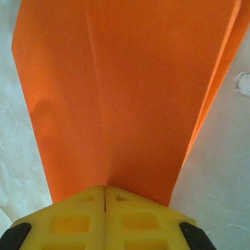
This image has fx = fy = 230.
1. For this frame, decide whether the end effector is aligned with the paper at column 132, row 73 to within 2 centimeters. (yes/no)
no
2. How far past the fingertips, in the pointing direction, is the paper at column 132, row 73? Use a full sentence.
In the pointing direction, the distance still to close between the jaws and the paper at column 132, row 73 is 0.009 meters.
